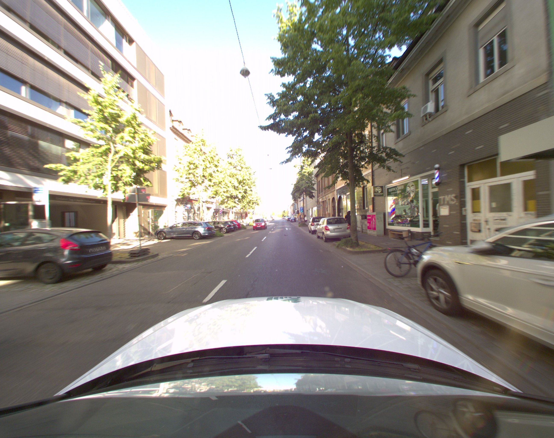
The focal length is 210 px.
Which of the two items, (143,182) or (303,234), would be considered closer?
(143,182)

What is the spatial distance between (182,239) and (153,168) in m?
7.76

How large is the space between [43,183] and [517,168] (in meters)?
19.8

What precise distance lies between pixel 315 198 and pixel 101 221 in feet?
106

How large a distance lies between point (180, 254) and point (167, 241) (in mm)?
6185

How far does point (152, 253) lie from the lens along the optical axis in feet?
31.4

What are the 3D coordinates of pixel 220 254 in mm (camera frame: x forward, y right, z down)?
(9052, -2620, 1567)

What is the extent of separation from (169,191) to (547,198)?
25953 millimetres

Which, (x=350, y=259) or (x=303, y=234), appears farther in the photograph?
(x=303, y=234)

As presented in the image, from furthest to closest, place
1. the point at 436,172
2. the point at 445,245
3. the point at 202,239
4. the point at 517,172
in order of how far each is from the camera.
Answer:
1. the point at 202,239
2. the point at 436,172
3. the point at 517,172
4. the point at 445,245

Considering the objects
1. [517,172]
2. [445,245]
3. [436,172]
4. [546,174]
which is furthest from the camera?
[436,172]

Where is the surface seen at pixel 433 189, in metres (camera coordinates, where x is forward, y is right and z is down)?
(9.66, 7.10, -1.30)

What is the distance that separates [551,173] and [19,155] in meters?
20.0

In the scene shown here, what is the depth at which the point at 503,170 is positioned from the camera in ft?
25.3

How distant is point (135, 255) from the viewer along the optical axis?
8520mm

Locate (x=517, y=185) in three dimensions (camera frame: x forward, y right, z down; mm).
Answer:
(6067, 6924, -929)

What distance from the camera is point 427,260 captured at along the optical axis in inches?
136

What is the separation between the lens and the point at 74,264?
5785 millimetres

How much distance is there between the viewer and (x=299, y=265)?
672 centimetres

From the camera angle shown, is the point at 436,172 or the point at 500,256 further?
the point at 436,172

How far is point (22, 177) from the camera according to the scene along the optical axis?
32.5 ft

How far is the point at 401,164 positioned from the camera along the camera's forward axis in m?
11.4

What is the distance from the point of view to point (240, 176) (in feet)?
93.0
